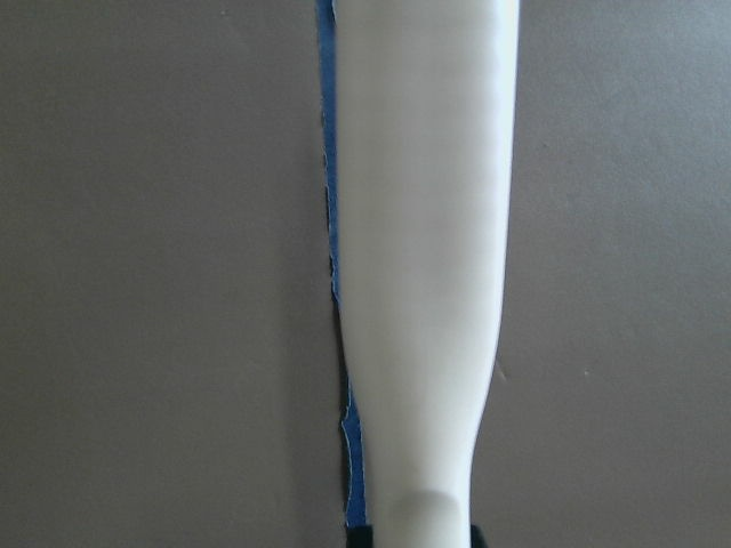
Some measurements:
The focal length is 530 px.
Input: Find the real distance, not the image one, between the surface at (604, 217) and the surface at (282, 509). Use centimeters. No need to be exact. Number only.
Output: 22
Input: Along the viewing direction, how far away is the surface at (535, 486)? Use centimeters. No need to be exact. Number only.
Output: 28
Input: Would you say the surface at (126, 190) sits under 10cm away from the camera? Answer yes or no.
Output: No.
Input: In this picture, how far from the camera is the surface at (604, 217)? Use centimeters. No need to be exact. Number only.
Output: 27
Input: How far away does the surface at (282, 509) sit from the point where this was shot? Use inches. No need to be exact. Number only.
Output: 10
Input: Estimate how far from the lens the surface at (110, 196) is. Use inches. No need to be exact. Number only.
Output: 9
